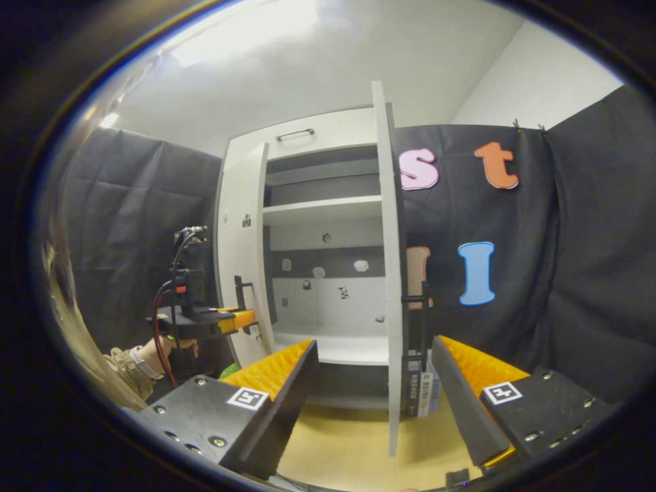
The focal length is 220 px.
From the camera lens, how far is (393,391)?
21.6 cm

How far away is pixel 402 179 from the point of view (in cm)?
83.7

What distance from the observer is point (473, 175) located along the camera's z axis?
71.2 centimetres

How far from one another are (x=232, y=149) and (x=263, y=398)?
0.78 m

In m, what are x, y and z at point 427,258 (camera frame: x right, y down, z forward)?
(0.383, 0.055, 0.779)

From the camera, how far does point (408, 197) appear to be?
2.686 feet

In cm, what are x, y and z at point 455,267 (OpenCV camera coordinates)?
(48.9, 9.5, 73.5)

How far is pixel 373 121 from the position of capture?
1.610 feet

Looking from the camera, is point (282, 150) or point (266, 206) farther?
point (266, 206)

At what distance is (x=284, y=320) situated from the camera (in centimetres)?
84.4

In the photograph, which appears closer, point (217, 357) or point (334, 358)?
point (334, 358)

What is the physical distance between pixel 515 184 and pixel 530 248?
1.046 feet

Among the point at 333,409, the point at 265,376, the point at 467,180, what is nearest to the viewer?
the point at 265,376

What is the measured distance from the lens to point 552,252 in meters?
0.54

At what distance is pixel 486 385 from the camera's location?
6.1 centimetres

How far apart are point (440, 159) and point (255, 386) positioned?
3.253 ft

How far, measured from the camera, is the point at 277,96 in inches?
40.20

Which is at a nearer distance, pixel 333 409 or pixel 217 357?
pixel 333 409

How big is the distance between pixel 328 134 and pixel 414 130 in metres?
0.57

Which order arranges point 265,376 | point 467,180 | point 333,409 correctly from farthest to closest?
1. point 467,180
2. point 333,409
3. point 265,376

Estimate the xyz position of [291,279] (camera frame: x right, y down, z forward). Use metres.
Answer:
(-0.145, 0.146, 0.830)

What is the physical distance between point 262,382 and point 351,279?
67.5cm

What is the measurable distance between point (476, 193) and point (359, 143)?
561 millimetres
